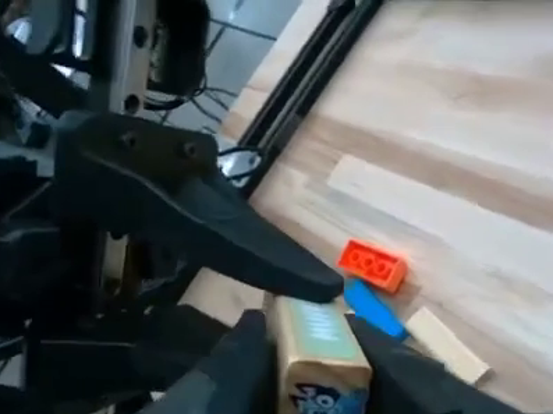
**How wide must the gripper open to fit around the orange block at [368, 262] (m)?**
0.032 meters

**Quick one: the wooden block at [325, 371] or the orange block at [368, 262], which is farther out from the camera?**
the orange block

